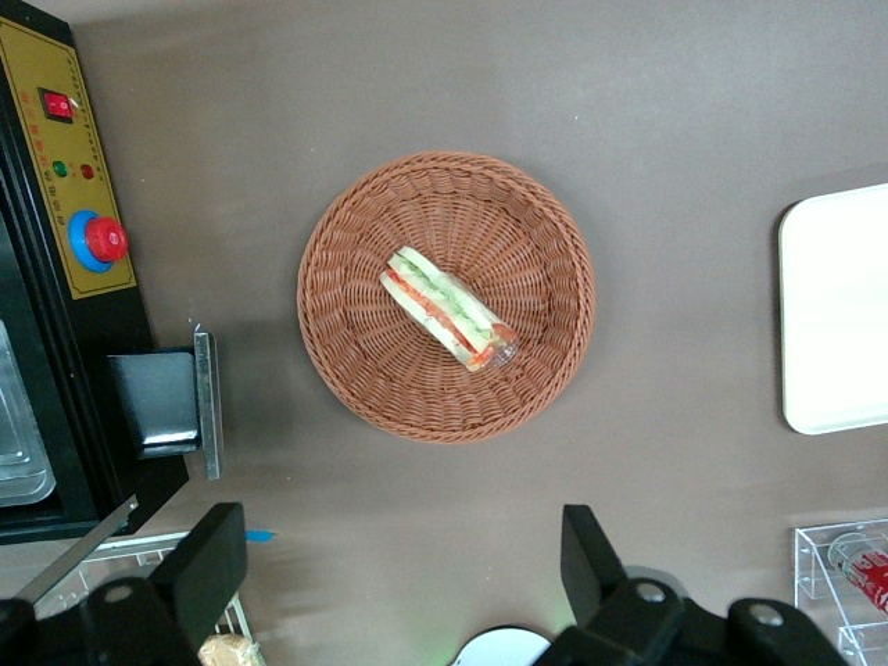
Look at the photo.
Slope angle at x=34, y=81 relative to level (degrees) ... 88 degrees
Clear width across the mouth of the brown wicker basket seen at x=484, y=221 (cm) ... 27.3 cm
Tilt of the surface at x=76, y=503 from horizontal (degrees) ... 4 degrees
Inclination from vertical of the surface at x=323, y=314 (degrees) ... 33 degrees
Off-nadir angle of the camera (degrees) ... 15 degrees
